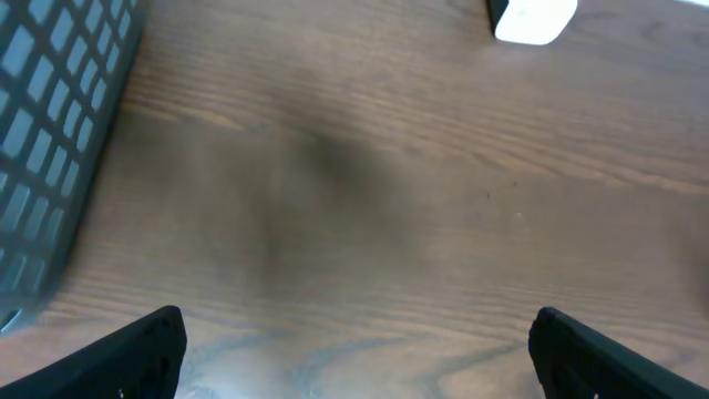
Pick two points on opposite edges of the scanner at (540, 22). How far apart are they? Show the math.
Physical size ≈ 9.3 cm
Opposite edges: (490, 22), (568, 22)
Size in pixels = 568 - 490 = 78 px
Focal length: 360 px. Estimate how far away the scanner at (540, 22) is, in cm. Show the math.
Distance from the camera = focal length · physical size / size in pixels = 360 · 9.3 / 78 = 42.9 cm
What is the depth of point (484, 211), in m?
0.375
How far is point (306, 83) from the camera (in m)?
0.384
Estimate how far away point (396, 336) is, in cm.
31.6
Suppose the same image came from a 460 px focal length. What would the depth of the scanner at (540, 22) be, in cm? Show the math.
Distance from the camera = focal length · physical size / size in pixels = 460 · 9.3 / 78 = 54.8 cm
